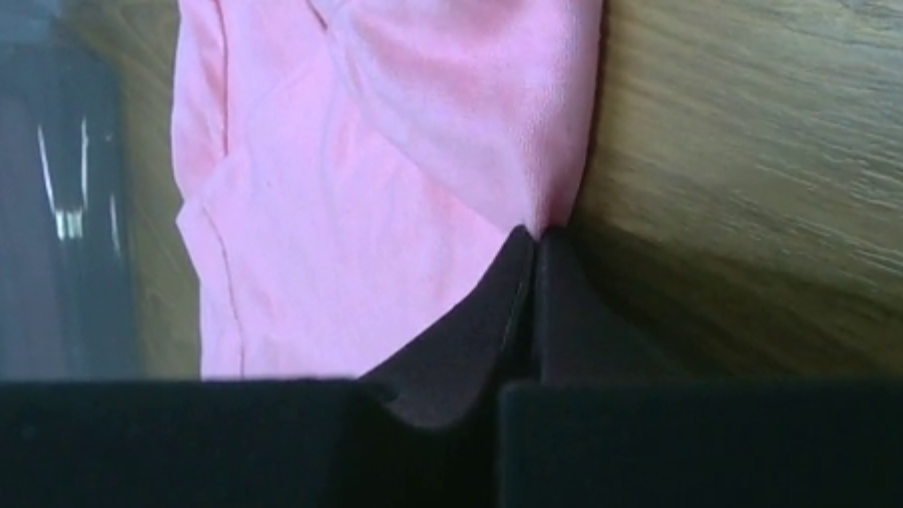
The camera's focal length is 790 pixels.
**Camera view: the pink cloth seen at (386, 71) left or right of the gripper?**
left

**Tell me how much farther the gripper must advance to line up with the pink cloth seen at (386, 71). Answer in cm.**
3.2

